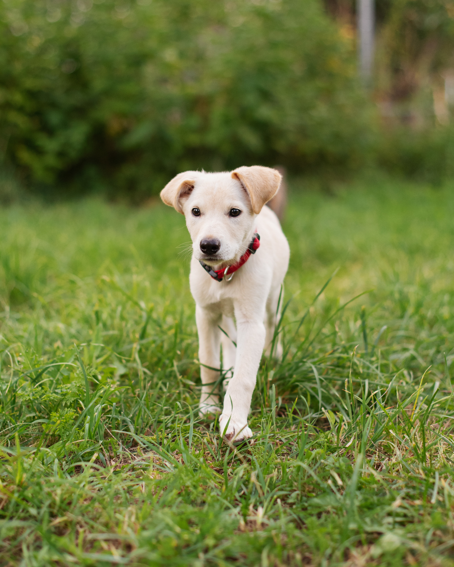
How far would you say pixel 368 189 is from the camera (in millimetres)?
9906

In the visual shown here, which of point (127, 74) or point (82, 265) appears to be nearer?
point (82, 265)

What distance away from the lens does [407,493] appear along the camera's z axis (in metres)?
1.85

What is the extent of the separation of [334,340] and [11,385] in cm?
176

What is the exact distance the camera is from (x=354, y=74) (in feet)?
34.6

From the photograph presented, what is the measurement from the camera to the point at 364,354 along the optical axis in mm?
2799

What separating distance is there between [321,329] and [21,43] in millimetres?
7542

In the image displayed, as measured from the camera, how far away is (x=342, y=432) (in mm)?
2209

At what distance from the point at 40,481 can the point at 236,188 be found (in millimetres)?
1489

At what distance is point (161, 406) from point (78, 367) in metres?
0.50

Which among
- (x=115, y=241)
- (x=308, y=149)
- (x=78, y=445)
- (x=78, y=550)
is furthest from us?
(x=308, y=149)

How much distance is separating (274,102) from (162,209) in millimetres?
2827

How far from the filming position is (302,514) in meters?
1.76

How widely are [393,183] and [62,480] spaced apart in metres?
10.2

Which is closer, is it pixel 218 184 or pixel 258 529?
pixel 258 529

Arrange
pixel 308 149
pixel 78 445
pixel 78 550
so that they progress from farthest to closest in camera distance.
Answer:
pixel 308 149, pixel 78 445, pixel 78 550

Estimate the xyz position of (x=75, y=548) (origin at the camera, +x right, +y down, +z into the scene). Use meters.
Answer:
(-0.48, 0.84, 1.54)

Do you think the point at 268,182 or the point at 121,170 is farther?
the point at 121,170

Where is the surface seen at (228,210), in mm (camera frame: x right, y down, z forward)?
(8, -338, 2246)

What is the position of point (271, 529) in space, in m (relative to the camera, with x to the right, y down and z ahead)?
(0.15, 0.84, 1.66)

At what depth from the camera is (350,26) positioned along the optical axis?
47.5 ft

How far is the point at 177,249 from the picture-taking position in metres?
5.18

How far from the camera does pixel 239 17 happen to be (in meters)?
8.51
